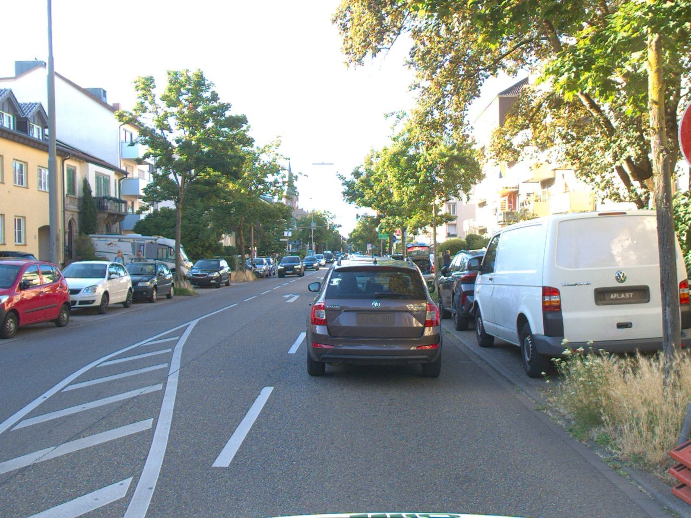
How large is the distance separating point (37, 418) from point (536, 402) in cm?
506

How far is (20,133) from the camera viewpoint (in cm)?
4114

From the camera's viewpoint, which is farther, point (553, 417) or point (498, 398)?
point (498, 398)

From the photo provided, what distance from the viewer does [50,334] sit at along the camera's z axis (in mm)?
15564

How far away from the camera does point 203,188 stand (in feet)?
107

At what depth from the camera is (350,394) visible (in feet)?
25.7

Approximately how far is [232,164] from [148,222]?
26799 millimetres

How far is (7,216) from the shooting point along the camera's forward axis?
124 feet

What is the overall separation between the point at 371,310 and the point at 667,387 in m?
3.32

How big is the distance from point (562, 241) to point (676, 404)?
309 cm

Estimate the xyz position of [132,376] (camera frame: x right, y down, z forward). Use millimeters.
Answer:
(-2766, 1455, 9186)

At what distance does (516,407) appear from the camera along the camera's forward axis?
7.21 m

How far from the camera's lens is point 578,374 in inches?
247

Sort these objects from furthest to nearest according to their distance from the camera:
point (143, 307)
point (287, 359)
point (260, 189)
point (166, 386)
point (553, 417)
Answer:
point (260, 189), point (143, 307), point (287, 359), point (166, 386), point (553, 417)

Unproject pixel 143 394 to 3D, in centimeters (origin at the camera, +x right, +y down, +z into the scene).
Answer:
(-223, 143, 779)

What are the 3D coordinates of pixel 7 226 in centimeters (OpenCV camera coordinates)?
(-1797, -163, 3767)

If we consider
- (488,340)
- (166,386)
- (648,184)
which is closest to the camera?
(166,386)

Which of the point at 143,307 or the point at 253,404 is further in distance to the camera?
the point at 143,307

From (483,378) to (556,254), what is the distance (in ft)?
6.07

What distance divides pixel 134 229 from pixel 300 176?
1769 centimetres

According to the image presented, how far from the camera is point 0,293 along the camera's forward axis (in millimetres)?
14456

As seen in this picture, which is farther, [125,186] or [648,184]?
[125,186]

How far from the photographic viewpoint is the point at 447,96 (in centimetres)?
1678
